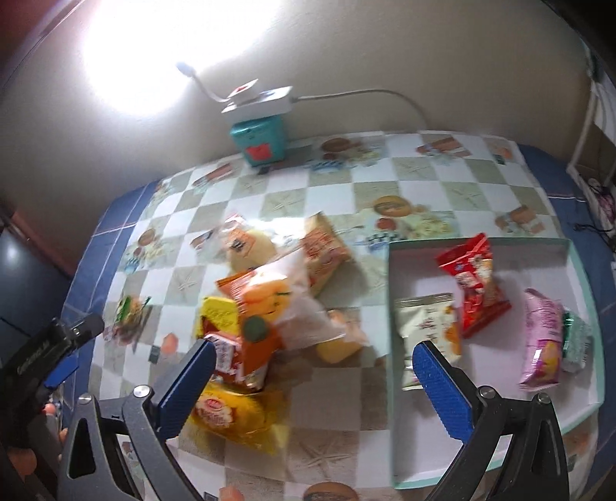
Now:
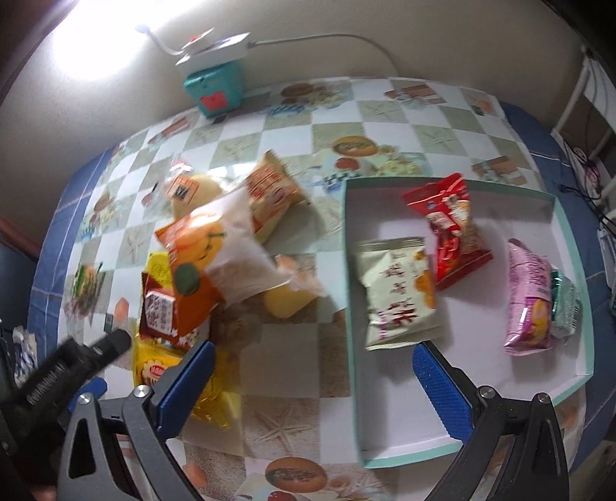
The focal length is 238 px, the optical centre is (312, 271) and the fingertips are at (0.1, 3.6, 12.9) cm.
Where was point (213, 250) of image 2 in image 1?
[280, 307]
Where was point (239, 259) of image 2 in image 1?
[302, 316]
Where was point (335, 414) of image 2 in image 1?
[372, 444]
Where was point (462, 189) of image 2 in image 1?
[486, 248]
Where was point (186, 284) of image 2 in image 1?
[255, 333]
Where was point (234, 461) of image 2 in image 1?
[274, 485]
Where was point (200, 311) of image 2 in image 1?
[263, 356]
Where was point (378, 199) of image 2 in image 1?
[415, 259]
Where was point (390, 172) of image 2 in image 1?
[423, 231]
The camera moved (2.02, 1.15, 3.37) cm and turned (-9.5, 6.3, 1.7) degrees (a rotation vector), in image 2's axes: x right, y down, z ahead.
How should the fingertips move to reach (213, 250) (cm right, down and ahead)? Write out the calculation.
Match in image 1: (280, 307)
Lens distortion: too large to triangulate
Estimated depth ≈ 14.2 cm
Right of the camera ≈ -6.3 cm
Down from the camera ≈ -1.3 cm
Offset = (right, down, depth) - fingertips = (-6.3, -1.3, 14.2) - (0.1, 3.6, 12.9) = (-6.4, -4.9, 1.3) cm
Would closing now pinch that exact spot? no
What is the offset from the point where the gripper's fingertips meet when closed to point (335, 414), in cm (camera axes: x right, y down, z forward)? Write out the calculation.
Match in image 1: (372, 444)
Lens distortion: too large to triangulate
Estimated depth ≈ 16.7 cm
Right of the camera ≈ 1.9 cm
Down from the camera ≈ 11.5 cm
Offset = (right, down, depth) - fingertips = (1.9, 11.5, 16.7) - (0.1, 3.6, 12.9) = (1.8, 7.9, 3.8) cm
Would closing now pinch that exact spot? no
